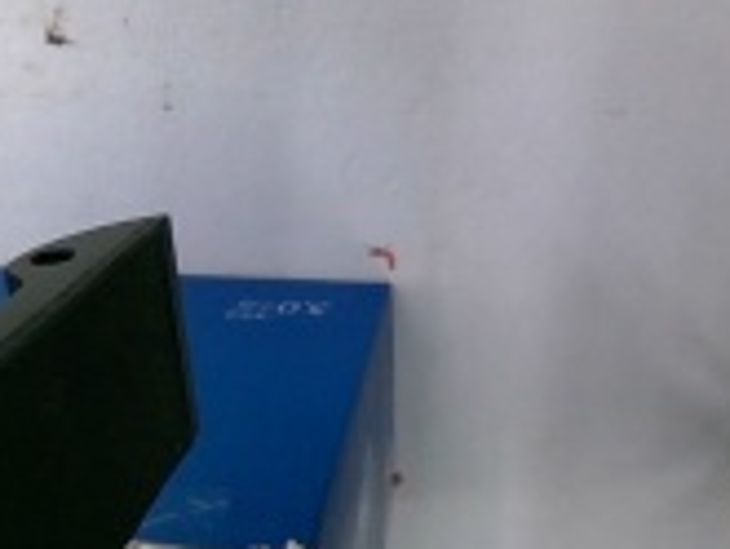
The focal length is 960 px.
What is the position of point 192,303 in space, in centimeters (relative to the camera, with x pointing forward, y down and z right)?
(35.3, 1.0, -5.7)

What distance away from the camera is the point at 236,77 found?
1.146ft

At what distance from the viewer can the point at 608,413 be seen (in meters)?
0.378

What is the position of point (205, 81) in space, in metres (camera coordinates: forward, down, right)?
(0.351, -0.068, -0.054)

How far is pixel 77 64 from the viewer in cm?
35.5

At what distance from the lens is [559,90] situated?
33.5 centimetres

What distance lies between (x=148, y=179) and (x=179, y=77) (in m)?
0.039

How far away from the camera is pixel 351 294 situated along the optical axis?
1.184 feet

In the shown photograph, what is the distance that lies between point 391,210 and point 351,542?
0.130 m

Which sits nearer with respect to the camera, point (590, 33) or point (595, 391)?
point (590, 33)

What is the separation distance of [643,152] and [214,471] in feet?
0.612

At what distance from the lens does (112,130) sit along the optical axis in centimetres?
36.2

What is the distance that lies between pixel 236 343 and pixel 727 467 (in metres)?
0.205

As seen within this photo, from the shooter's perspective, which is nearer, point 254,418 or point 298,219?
point 254,418

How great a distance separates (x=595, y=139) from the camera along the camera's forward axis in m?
0.340

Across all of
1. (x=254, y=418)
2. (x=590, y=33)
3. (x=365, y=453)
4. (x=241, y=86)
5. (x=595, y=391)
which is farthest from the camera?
(x=595, y=391)

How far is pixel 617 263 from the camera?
1.165 ft

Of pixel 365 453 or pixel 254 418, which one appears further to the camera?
pixel 365 453

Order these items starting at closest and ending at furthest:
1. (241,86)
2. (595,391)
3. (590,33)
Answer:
1. (590,33)
2. (241,86)
3. (595,391)

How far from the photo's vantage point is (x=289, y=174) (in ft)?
1.179

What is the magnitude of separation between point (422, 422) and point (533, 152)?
11.8 centimetres

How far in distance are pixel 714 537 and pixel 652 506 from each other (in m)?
0.032

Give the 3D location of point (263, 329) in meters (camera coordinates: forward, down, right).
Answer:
(0.331, 0.018, -0.032)
